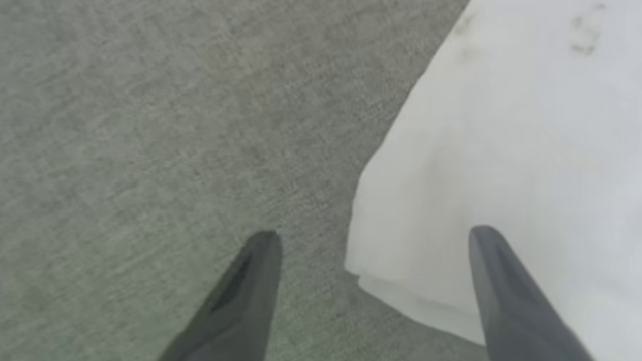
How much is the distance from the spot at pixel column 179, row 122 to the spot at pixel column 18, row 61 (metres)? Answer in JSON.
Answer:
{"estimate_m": 0.043}
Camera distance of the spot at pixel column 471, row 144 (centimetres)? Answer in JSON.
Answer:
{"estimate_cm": 11.4}
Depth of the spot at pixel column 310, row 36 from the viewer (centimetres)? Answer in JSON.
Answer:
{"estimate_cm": 12.1}
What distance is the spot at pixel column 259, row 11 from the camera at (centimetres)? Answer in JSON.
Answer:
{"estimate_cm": 12.3}
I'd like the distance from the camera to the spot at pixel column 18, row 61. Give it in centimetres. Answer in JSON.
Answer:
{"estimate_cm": 12.9}
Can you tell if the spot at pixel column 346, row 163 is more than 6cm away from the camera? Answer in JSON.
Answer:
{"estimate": true}
